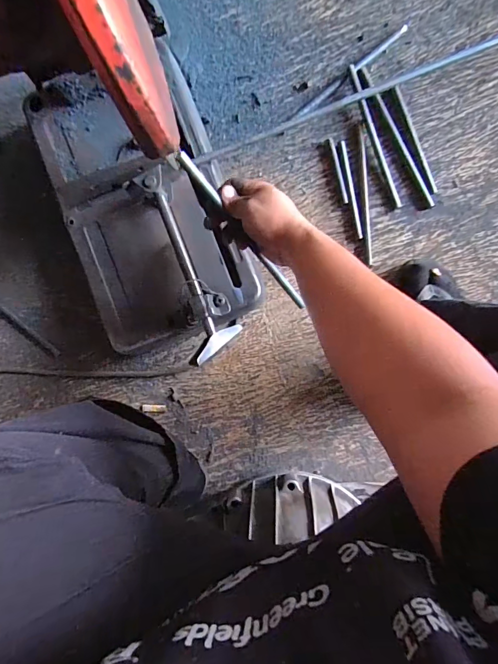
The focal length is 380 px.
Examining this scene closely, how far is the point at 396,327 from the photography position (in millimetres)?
298

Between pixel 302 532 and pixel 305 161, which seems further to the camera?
pixel 305 161

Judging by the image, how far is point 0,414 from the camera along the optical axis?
2.247 ft

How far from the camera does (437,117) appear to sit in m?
0.64

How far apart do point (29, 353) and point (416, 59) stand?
32.77 inches

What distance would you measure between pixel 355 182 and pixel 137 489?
569 millimetres

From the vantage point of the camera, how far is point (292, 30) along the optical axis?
0.66m

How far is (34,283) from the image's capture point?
68.4cm

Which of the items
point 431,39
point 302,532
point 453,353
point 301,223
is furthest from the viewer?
point 431,39

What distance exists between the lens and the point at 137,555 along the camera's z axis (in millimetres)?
319

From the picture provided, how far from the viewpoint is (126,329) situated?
612 millimetres

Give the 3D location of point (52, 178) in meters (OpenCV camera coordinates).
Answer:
(-0.313, -0.244, 0.611)

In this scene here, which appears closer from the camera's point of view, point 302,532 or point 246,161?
point 302,532

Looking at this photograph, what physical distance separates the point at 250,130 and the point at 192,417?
0.51 meters

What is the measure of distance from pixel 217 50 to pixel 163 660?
0.80 metres

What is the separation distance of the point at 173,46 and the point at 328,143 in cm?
31.8

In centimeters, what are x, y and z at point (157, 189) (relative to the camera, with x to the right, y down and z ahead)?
(-12.8, -20.1, 53.9)

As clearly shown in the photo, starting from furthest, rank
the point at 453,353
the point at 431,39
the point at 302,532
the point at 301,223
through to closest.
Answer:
the point at 431,39, the point at 302,532, the point at 301,223, the point at 453,353

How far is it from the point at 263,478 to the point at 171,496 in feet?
0.59

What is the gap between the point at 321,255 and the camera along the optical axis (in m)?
0.37

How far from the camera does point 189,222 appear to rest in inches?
23.13

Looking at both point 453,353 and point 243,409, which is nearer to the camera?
point 453,353

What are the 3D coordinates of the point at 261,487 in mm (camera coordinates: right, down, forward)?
(20, 255, 631)
